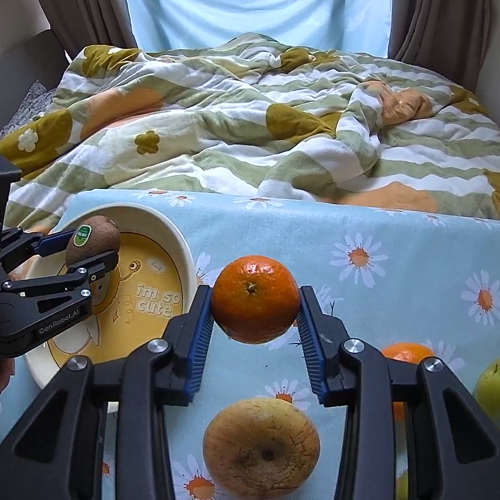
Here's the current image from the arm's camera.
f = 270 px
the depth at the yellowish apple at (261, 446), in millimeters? It's roughly 113mm from the lens.
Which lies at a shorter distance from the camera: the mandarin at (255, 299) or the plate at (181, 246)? The mandarin is closer.
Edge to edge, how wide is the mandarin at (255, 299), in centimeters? I'd put it at 3.5cm.
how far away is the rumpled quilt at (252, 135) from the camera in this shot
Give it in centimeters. Estimated at 61.6cm.
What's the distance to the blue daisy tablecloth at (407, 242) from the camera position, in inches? Roughly 9.4in from the viewpoint.
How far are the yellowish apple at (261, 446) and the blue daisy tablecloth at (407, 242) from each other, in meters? roughly 0.220m
